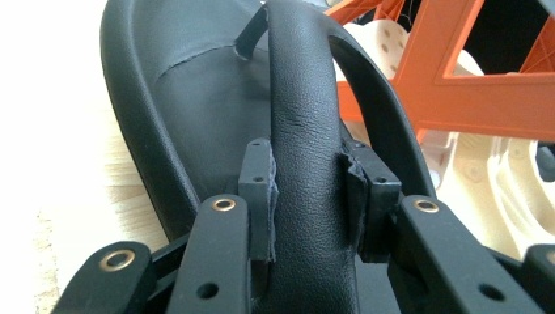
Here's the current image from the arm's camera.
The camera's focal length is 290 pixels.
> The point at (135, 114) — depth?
Somewhere near 9.5 centimeters.
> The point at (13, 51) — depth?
Somewhere near 16.5 centimeters.
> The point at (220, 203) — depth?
Somewhere near 7.4 centimeters.
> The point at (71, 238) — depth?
Somewhere near 14.0 centimeters.
